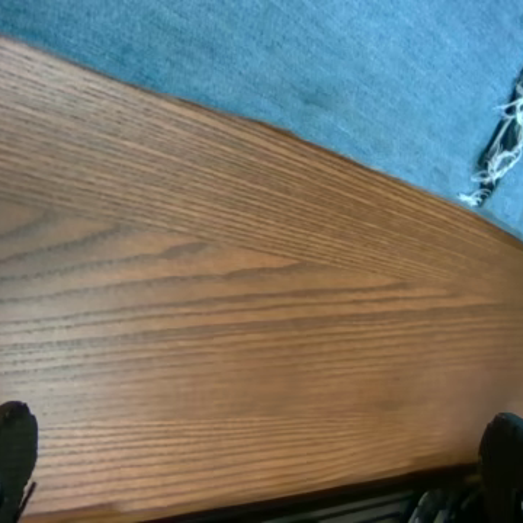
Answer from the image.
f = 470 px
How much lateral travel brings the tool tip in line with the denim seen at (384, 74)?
Right by 7.2 centimeters
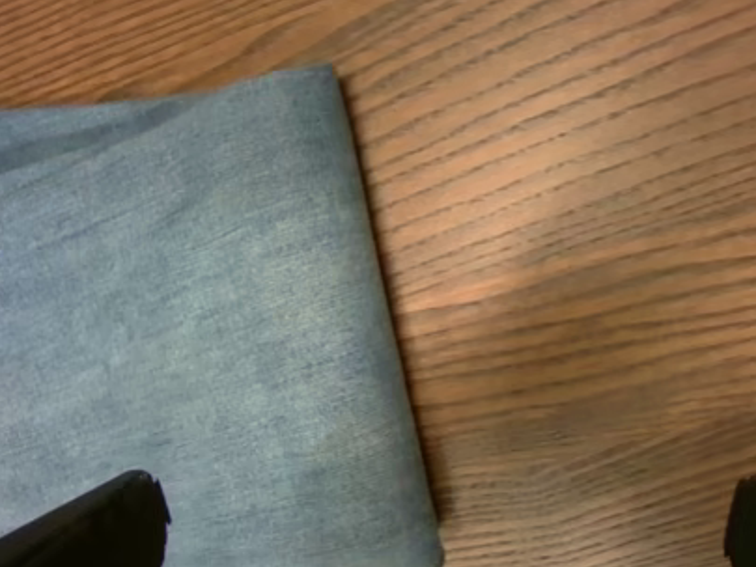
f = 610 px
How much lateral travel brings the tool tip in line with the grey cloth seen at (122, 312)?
Left by 12.1 centimeters
